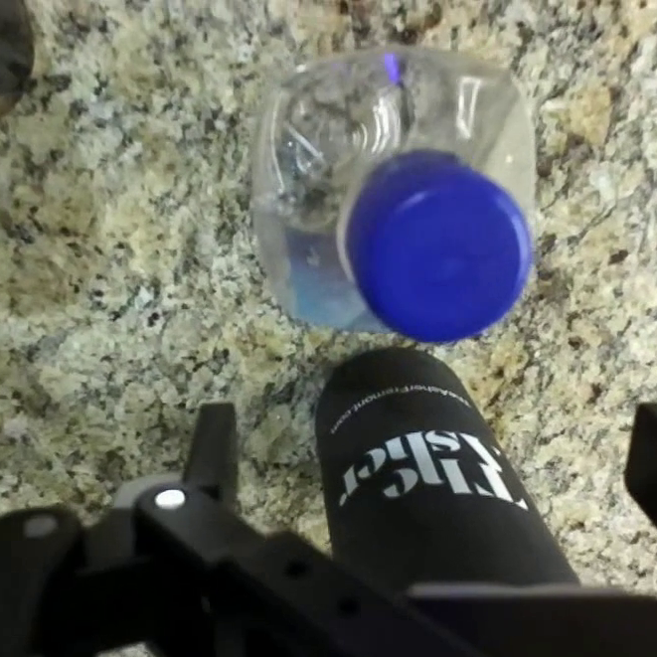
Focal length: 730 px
To grasp the blue cap, what opening width is needed? Tell me briefly.
Around 3.2 cm across.
What's the straight distance from the blue cap seen at 436,227 over to the dark can seen at 436,520? Tell me briefly.
Just about 11.5 cm.
What's the distance from my viewpoint to the dark can seen at 436,520? Answer in a sentence.
It's about 20.8 cm away.
